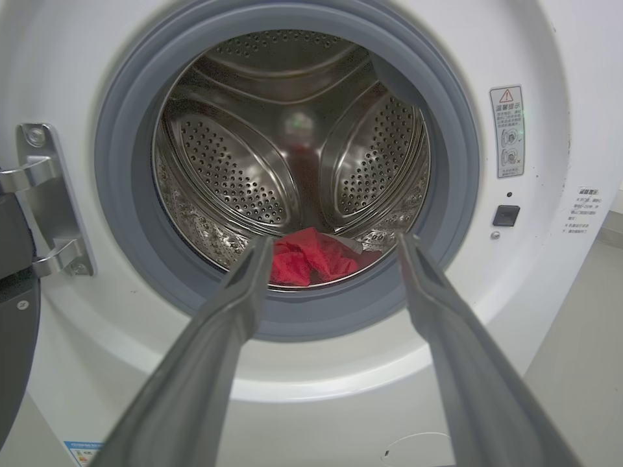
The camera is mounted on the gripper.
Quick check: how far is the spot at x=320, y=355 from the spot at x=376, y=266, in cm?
12.9 cm

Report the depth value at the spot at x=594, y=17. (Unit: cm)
20.3 cm

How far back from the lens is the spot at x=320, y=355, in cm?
39.7 cm

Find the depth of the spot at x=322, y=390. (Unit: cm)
40.9 cm

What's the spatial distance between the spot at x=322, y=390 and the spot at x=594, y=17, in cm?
45.4 cm

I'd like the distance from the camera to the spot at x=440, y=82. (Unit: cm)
24.4 cm

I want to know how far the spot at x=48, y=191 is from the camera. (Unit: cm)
28.4 cm

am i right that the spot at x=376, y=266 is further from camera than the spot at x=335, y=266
No

